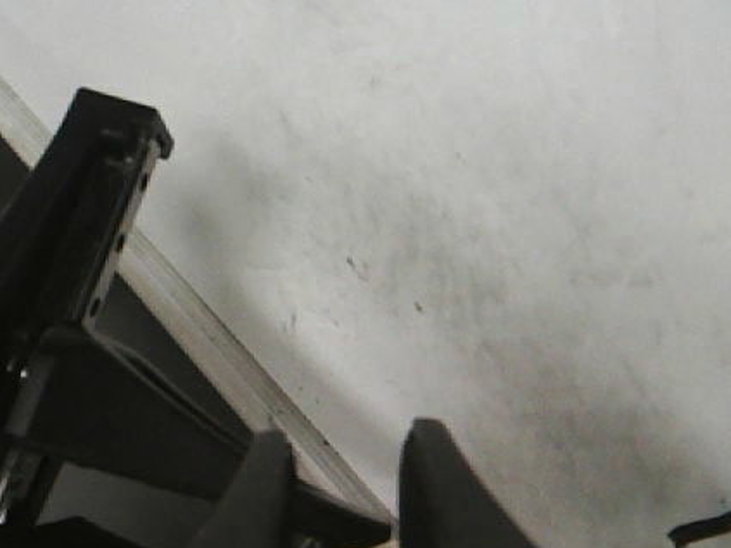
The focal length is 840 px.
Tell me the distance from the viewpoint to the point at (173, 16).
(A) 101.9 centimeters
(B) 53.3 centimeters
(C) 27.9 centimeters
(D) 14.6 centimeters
C

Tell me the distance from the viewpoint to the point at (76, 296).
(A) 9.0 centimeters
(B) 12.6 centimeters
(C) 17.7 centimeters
C

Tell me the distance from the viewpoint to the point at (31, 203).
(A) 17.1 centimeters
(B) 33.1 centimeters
A

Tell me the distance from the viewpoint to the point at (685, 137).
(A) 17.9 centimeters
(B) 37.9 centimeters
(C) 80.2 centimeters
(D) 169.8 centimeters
A

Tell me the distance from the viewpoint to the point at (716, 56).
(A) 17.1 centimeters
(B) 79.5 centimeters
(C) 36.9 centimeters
A

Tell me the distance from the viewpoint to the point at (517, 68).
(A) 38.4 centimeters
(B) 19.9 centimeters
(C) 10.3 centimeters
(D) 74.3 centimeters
B

